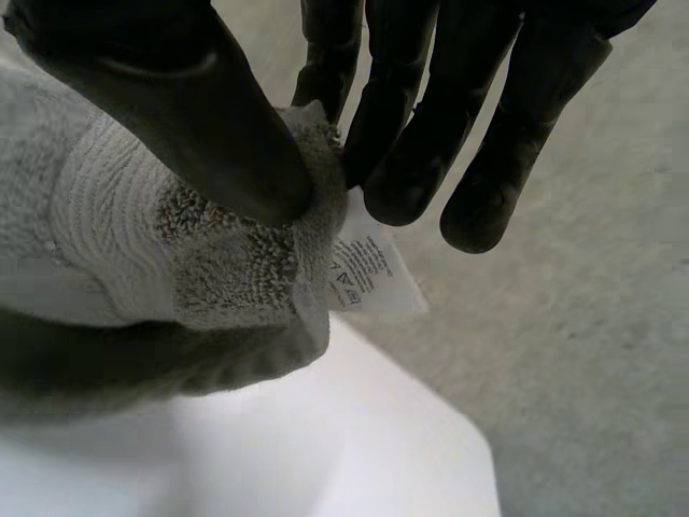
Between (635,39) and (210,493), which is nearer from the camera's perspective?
(210,493)

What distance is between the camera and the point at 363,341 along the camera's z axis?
0.696m

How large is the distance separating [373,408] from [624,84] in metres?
0.553

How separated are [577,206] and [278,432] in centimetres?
50.8

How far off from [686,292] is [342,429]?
0.512 metres

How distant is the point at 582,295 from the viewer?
2.036ft

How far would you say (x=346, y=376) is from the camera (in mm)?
579

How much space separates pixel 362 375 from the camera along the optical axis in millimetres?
607

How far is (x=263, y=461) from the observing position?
388 mm

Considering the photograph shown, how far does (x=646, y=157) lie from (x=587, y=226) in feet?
0.384

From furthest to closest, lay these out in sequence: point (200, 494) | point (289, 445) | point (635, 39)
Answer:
point (635, 39)
point (289, 445)
point (200, 494)

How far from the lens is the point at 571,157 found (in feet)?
1.971

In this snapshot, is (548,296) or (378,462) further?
(548,296)

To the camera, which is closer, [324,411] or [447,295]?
[324,411]

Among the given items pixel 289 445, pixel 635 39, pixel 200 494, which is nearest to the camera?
pixel 200 494

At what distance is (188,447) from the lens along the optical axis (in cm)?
35.2

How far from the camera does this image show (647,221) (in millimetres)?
587

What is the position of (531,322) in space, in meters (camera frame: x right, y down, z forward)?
(0.290, 0.103, 0.644)

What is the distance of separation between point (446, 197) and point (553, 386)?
1.094 ft

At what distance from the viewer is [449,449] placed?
573mm

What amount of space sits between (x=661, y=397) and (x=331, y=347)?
48.7 cm

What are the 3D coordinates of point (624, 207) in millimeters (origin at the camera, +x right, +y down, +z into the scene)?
(400, -67, 592)

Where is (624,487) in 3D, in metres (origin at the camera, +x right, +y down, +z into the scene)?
(0.432, 0.353, 0.639)
